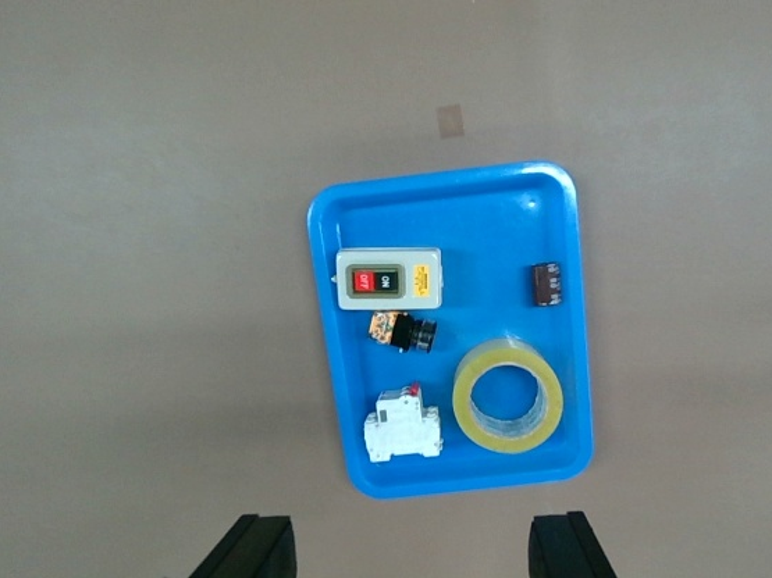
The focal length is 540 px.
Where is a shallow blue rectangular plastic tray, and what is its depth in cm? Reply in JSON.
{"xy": [505, 218], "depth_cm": 55.1}
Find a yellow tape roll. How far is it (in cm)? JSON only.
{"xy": [508, 436], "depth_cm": 56.2}
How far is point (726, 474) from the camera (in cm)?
61.0
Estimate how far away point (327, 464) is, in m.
0.609
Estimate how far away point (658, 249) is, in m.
0.557
